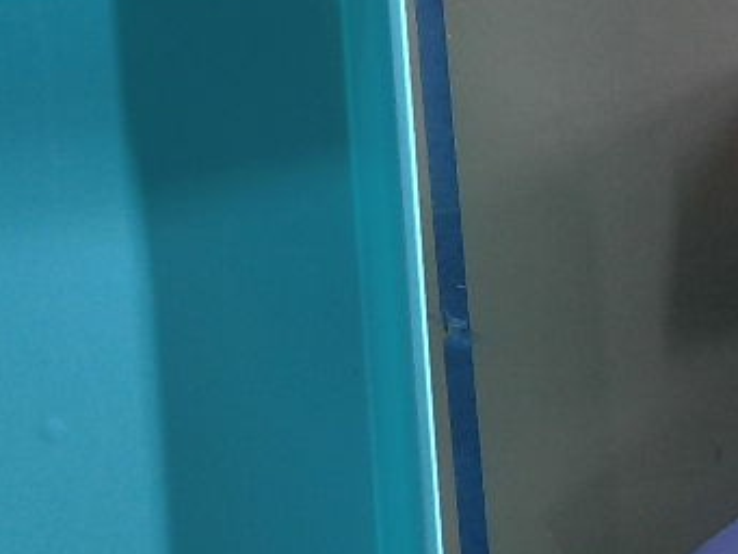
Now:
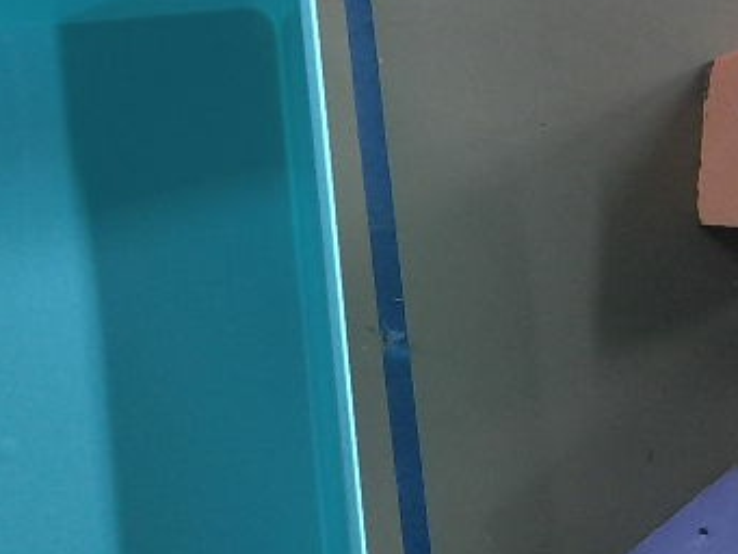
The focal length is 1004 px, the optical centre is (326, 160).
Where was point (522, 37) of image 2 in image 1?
[598, 15]
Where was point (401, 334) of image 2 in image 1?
[463, 322]
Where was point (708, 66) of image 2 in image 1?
out of view
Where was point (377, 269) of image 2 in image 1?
[440, 254]
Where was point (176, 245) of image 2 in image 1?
[232, 225]
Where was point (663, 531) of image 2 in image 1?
[730, 532]
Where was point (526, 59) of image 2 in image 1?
[602, 38]
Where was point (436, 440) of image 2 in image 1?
[496, 433]
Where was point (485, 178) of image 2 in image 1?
[555, 162]
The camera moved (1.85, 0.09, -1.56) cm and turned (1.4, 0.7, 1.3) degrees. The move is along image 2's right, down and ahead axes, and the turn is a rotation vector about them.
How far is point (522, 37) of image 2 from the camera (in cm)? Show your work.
Match in image 1: (598, 15)
Lens distortion: small
Without the rotation = (598, 15) rotated by (-1.4, -0.7, -1.3) degrees = (581, 34)
Shift in x = 581 - 522 = 59 px
Pixels from centre = 581 - 326 = 255 px
Depth = (focal length × move right - pixels from centre × move ahead) / shift = (1004 × 1.85 - 255 × (-1.56)) / 59 = (1857.4 - (-397.8)) / 59 = 2255.2 / 59 = 38.2 cm
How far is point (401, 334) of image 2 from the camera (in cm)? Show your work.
Match in image 1: (463, 322)
Lens distortion: small
Without the rotation = (463, 322) rotated by (-1.4, -0.7, -1.3) degrees = (455, 344)
Shift in x = 455 - 401 = 54 px
Pixels from centre = 455 - 326 = 129 px
Depth = (focal length × move right - pixels from centre × move ahead) / shift = (1004 × 1.85 - 129 × (-1.56)) / 54 = (1857.4 - (-201.24)) / 54 = 2058.64 / 54 = 38.1 cm
